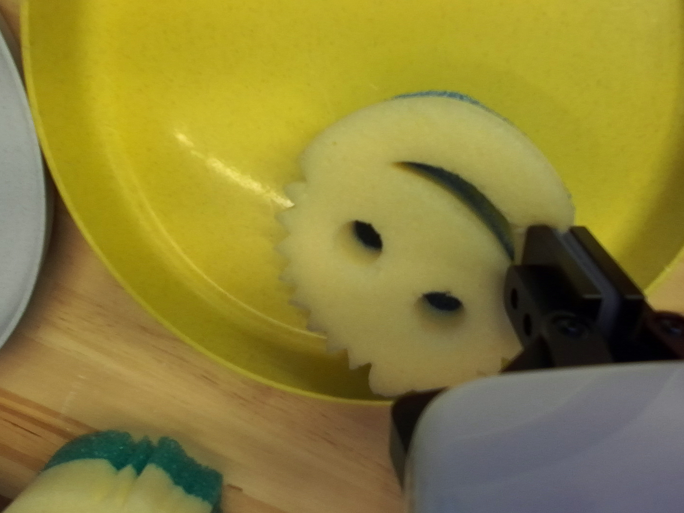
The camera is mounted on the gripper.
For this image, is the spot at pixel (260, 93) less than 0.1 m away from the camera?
No

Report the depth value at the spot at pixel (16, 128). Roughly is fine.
0.21 m

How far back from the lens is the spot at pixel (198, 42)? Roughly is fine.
0.19 m

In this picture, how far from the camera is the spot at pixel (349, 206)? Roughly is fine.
0.16 m

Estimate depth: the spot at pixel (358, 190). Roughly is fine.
0.16 m

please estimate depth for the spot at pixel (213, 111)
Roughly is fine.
0.20 m

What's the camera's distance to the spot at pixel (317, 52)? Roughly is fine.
0.19 m

